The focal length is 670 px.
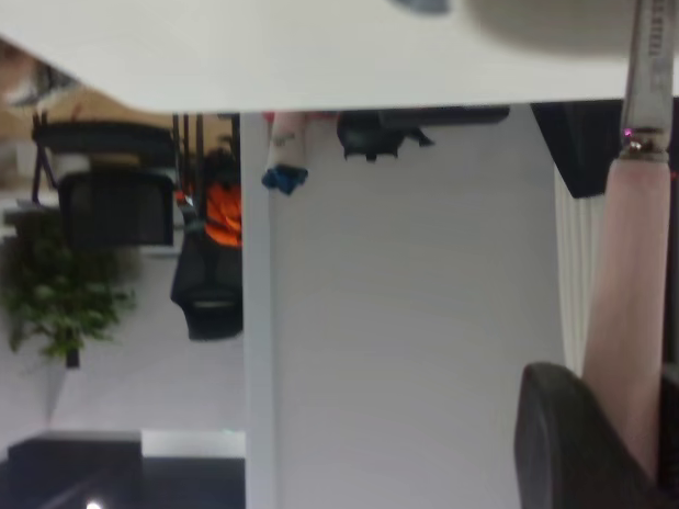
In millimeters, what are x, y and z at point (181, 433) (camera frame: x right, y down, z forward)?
(-912, 1039, 3911)

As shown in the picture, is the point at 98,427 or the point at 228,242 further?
the point at 98,427

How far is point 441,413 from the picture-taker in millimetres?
1316

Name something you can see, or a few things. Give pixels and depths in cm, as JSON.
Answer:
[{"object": "pink handle", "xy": [631, 306], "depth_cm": 12.2}]

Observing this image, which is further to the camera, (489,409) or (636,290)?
(489,409)

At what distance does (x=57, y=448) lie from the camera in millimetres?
4136

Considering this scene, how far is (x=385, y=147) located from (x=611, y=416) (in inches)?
45.62

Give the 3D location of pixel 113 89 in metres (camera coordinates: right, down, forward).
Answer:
(-0.165, -0.121, 0.497)

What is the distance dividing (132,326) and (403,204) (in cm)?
286.6

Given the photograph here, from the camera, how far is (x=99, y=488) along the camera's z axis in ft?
13.435

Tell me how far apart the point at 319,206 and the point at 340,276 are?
14.8 centimetres

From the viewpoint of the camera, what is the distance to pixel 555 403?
0.357ft

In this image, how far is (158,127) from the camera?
8.583 ft

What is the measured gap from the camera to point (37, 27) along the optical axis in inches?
14.76

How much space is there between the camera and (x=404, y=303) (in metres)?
1.323

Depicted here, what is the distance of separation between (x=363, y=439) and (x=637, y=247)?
1284mm

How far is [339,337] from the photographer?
1.356 meters

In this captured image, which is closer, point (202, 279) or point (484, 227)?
point (484, 227)
